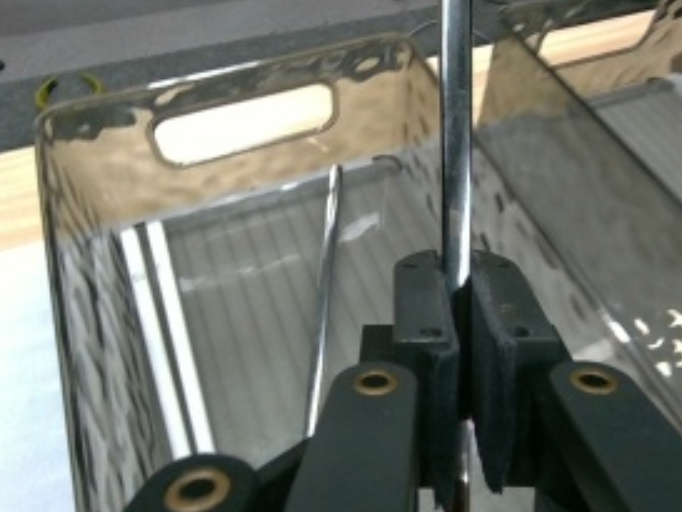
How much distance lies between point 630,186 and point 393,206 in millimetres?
117

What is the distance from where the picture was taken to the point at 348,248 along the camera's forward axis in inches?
10.52

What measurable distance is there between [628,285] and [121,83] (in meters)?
1.414

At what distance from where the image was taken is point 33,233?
305 millimetres

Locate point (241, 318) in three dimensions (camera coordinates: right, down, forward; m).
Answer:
(-0.043, 0.028, 0.246)

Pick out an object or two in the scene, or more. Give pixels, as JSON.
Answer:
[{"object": "thin metal rod", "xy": [453, 108]}]

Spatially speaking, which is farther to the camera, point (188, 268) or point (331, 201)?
point (331, 201)

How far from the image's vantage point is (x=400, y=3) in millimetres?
1616

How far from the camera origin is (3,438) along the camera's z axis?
0.222 metres

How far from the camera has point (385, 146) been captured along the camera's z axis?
0.967 feet

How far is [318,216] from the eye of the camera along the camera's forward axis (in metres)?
0.280

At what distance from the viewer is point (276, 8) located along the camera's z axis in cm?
159.8

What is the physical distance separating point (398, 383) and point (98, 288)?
17.4cm

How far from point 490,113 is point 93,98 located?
0.192 metres

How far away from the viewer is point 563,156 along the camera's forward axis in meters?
0.240

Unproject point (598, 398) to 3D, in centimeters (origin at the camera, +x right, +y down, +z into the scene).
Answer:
(3.2, 1.8, 6.3)

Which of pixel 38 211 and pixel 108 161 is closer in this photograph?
pixel 108 161

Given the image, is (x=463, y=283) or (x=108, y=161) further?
(x=108, y=161)
